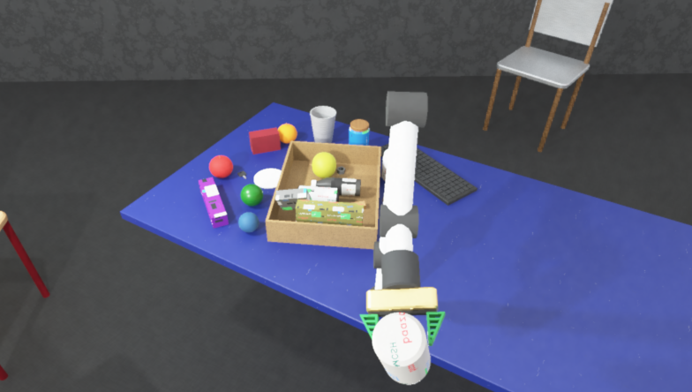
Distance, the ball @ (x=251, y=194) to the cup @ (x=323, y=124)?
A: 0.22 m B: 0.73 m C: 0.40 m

C

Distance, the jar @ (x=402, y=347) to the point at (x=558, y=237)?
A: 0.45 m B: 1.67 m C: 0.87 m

C

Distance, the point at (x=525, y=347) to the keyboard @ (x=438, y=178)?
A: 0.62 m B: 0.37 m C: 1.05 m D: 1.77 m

A

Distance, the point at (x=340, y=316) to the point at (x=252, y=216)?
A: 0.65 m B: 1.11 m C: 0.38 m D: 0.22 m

C

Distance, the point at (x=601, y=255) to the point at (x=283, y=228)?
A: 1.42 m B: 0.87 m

B

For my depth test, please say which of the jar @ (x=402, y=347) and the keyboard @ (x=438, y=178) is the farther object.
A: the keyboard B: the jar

A

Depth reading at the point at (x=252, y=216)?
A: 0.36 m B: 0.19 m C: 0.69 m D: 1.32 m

D

